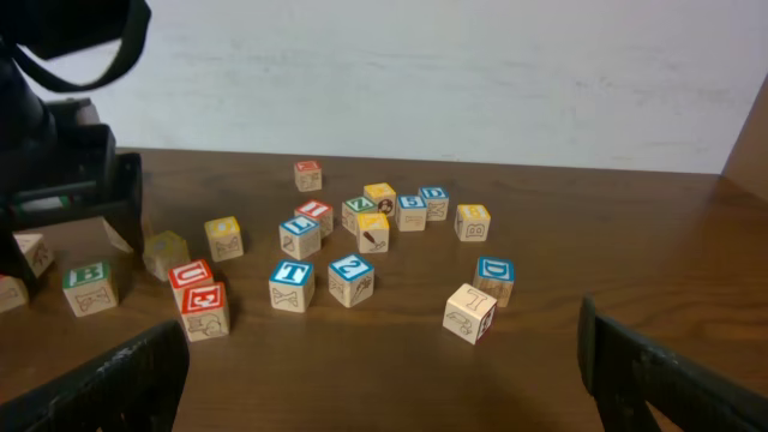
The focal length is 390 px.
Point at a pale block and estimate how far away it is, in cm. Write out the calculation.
Location: (471, 306)
Edges: (457, 334), (480, 291)
Apparent size = √((480 − 457)² + (334 − 291)²) = 49 px
Actual size ≈ 4.0 cm
Distance = focal length × actual size / apparent size = 390 × 4.0 / 49 = 31.8 cm
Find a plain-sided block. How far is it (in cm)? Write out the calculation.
Location: (292, 281)
Edges: (292, 261), (292, 311)
Apparent size = 311 − 261 = 50 px
Actual size ≈ 4.2 cm
Distance = focal length × actual size / apparent size = 390 × 4.2 / 50 = 32.8 cm
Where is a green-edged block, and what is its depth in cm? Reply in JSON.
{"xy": [91, 274], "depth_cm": 31.4}
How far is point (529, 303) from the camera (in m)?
0.36
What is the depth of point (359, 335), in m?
0.31
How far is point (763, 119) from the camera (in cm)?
58.3
